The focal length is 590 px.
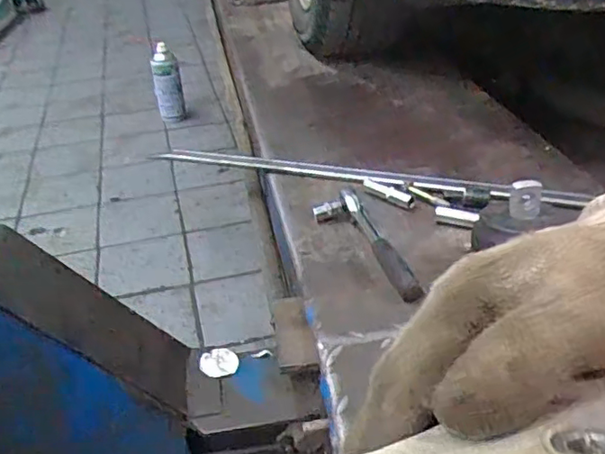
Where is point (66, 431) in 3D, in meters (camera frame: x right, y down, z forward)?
(-0.215, 0.186, 0.539)

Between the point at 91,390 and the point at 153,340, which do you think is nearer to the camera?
the point at 91,390

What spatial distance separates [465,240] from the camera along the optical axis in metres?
0.748

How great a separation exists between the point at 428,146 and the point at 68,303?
0.649 meters

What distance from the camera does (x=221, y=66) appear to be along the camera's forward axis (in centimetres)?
158.5

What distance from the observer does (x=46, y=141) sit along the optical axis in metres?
1.450

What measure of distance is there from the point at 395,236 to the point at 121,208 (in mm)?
629

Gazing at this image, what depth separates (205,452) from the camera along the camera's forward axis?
1.982 feet

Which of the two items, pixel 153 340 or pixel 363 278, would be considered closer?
pixel 153 340

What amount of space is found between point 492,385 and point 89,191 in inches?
45.30

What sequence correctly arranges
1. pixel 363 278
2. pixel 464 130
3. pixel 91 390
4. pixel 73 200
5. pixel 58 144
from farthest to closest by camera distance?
pixel 58 144 > pixel 73 200 > pixel 464 130 > pixel 363 278 > pixel 91 390

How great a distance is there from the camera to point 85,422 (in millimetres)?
539

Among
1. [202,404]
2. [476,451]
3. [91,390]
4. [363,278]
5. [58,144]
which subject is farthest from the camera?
[58,144]

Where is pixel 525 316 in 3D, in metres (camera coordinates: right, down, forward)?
(0.075, 0.030, 0.199)

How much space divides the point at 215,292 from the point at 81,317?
0.431 meters

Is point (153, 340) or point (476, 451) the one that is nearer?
point (476, 451)

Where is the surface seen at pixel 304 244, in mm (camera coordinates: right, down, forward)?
(3, 23, 765)

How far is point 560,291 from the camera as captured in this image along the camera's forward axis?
201 millimetres

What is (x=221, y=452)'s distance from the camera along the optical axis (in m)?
0.607

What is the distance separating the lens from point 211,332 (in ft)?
2.843

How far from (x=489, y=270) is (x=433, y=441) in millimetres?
71

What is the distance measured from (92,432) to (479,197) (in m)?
0.567

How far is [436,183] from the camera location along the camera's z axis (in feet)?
2.859
